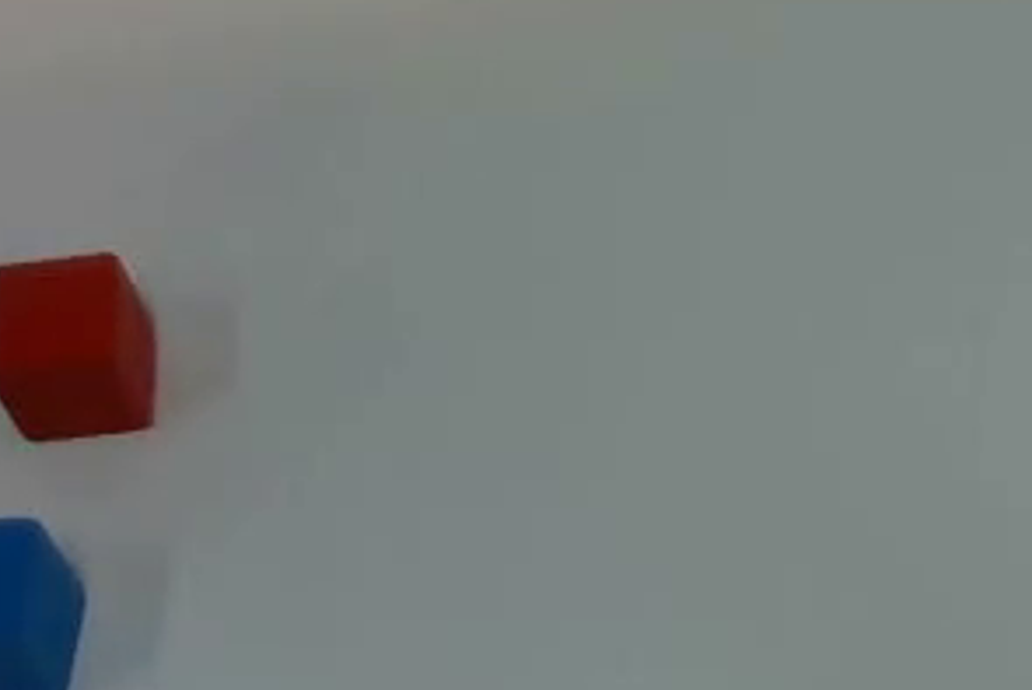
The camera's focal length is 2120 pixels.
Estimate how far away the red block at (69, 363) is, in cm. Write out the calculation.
Physical span ≈ 3.9 cm
Endpoints: (59, 260), (77, 435)
Span in pixels = sqrt((77 - 59)^2 + (435 - 260)^2) = 176 px
Depth = focal length * physical span / span in pixels = 2120 * 3.9 / 176 = 47.0 cm
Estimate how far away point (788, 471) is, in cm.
47.4
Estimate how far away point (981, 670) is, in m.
0.45
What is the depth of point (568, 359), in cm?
49.5
